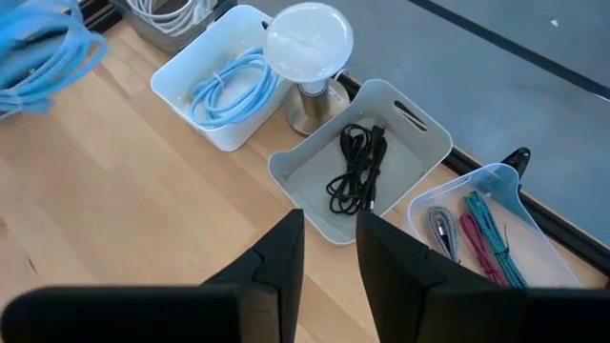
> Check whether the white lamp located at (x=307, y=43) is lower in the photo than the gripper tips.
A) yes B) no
B
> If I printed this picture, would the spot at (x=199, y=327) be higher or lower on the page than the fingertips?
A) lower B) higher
A
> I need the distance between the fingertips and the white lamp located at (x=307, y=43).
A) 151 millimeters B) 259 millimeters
B
